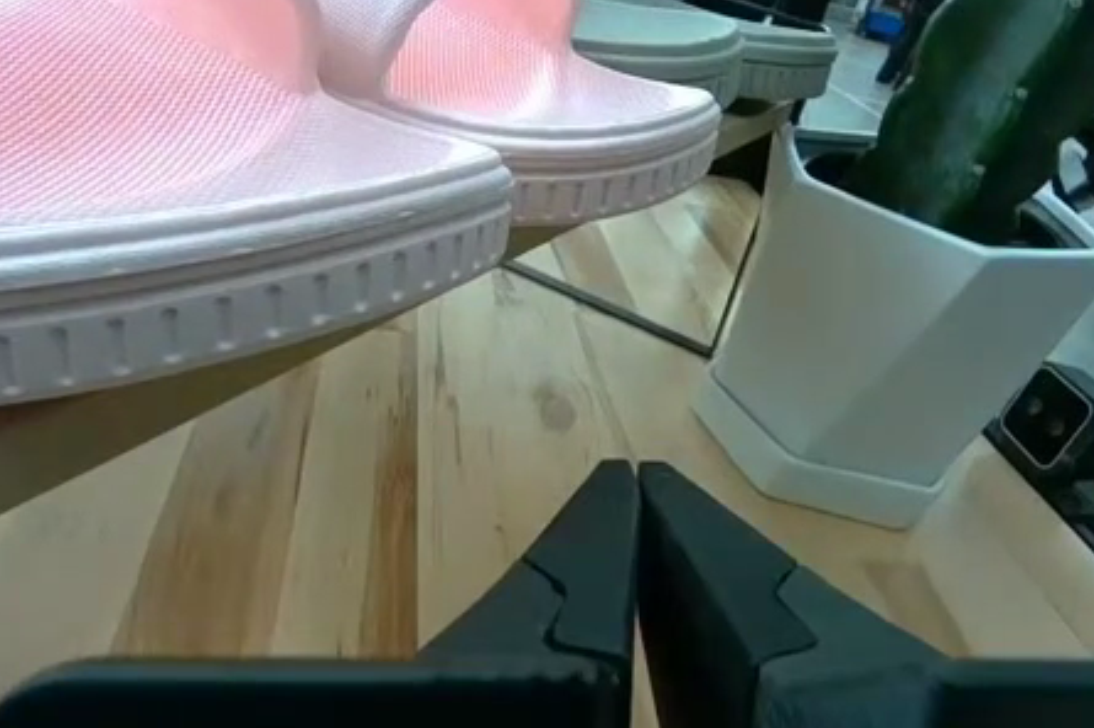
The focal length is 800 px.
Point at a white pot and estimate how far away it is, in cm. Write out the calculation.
Location: (901, 320)
Endpoints: (742, 292), (1029, 378)
Apparent size = sqrt((1029 - 742)^2 + (378 - 292)^2) = 300 px
True size ≈ 12.2 cm
Depth = focal length * true size / apparent size = 800 * 12.2 / 300 = 32.5 cm
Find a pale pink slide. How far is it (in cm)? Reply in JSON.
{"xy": [38, 158], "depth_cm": 9.7}
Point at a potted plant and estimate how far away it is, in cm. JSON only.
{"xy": [928, 271], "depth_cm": 28.5}
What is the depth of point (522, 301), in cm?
44.8
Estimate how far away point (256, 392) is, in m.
0.326
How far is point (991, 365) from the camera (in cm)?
31.3
